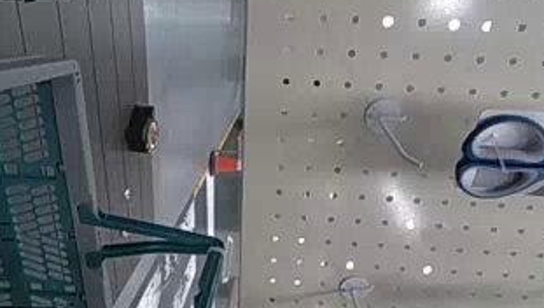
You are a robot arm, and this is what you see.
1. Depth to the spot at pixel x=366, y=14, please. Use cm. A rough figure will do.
34 centimeters
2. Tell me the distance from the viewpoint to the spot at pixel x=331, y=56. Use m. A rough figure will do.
0.35 meters
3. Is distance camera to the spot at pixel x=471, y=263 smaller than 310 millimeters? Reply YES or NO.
NO
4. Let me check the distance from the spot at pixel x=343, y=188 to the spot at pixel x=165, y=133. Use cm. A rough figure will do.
215 centimeters
